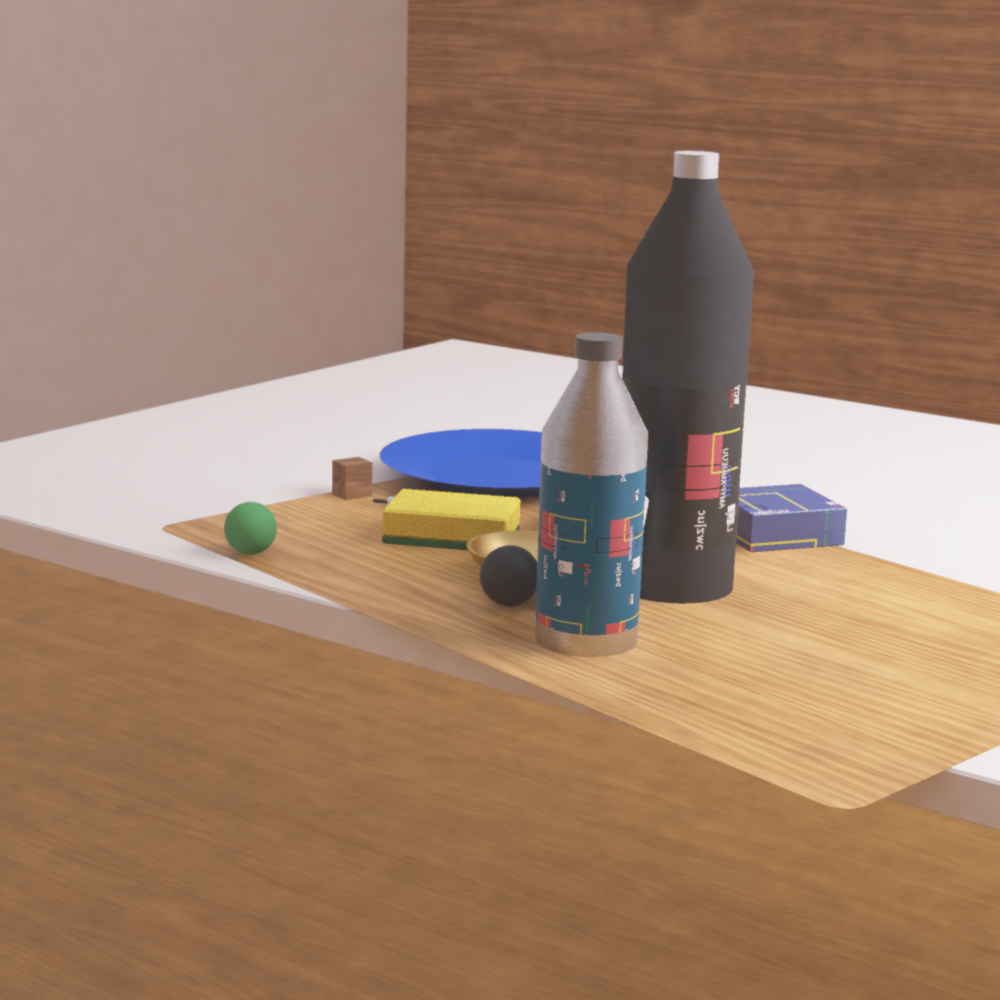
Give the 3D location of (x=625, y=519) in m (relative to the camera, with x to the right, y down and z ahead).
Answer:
(0.080, 0.012, 1.168)

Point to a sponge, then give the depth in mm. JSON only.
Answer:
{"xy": [446, 518], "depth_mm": 1400}

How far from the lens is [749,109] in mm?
4639

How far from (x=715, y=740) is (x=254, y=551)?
44.8 centimetres

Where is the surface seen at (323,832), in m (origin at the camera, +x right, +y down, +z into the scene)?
(-0.229, 0.432, 2.378)

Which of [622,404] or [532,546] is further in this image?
[532,546]

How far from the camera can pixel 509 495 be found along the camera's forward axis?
1.546 metres

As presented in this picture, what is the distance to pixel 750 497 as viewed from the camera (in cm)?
145.9

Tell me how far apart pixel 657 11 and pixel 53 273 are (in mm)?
1690

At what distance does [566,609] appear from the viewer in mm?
1181

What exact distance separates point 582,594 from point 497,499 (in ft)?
0.921

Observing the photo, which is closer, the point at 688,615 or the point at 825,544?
the point at 688,615

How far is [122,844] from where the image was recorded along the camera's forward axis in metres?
2.329

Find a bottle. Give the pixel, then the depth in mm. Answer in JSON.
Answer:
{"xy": [591, 510], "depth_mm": 1160}

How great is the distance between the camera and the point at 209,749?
2625 mm

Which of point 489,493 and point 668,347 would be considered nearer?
point 668,347

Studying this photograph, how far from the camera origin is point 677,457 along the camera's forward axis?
1.267m

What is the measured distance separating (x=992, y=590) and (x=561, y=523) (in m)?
0.371

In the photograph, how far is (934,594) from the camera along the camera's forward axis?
1.332 meters
